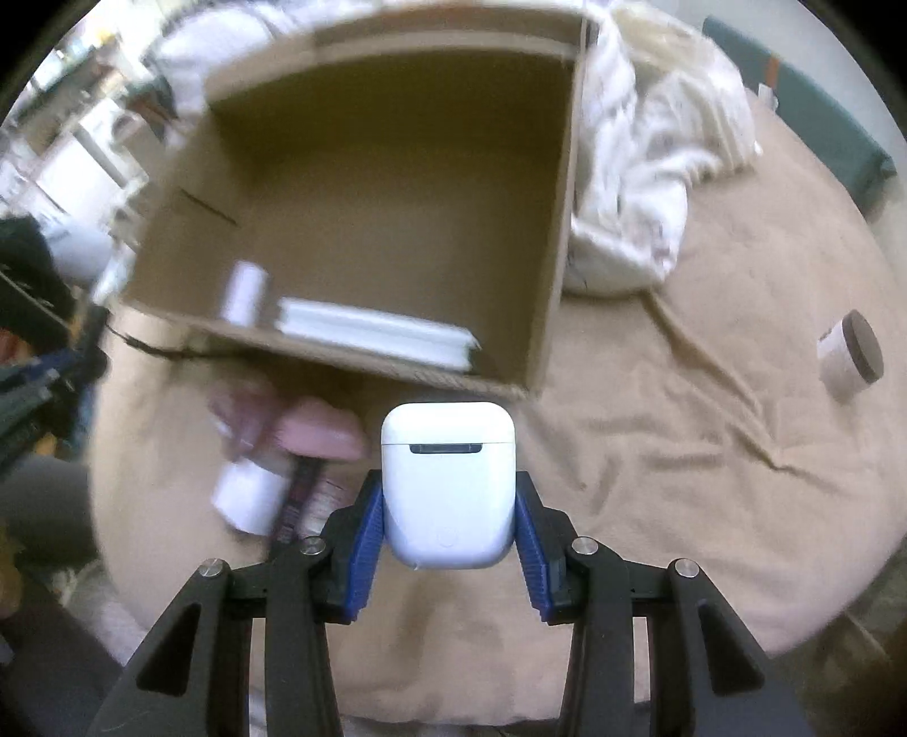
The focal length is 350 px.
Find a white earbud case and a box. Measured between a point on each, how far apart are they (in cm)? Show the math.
White earbud case: pixel (448, 459), depth ≈ 9.9 cm
Box: pixel (391, 162), depth ≈ 23.7 cm
Offset in the image plane ≈ 21.3 cm
Depth offset = 23.7 - 9.9 = 13.8 cm
Straight-line distance = √(offset in the image plane² + depth offset²) = √(21.3² + 13.8²) = 25.4 cm
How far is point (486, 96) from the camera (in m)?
0.164
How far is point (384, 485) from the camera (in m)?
0.102
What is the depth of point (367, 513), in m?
0.091
